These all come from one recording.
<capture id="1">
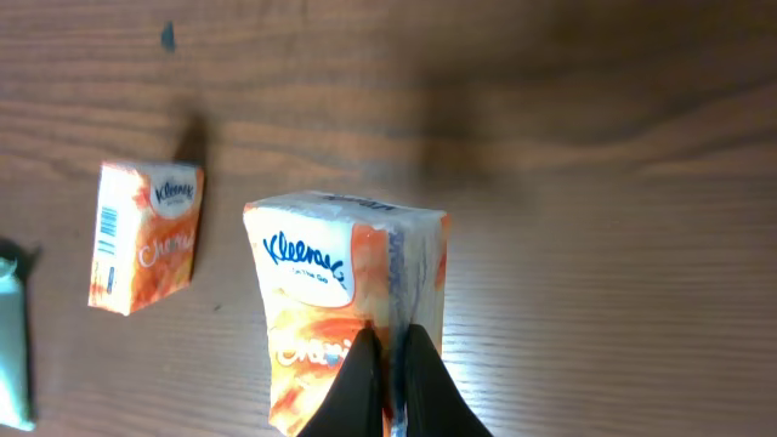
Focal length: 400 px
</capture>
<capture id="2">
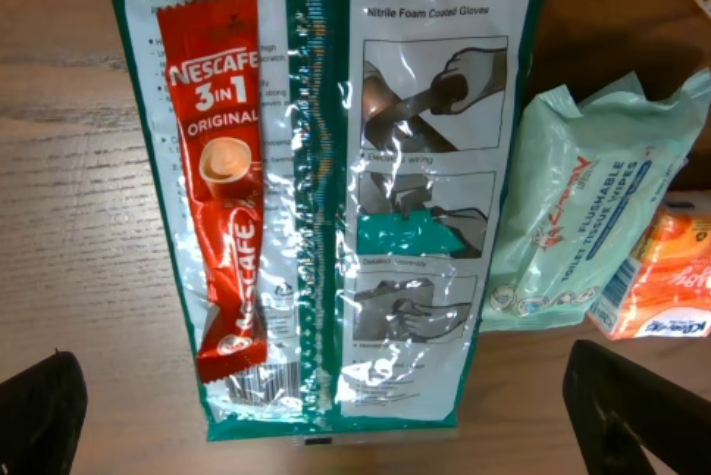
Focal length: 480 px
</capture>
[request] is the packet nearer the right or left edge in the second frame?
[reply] right
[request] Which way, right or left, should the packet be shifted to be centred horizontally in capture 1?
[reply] right
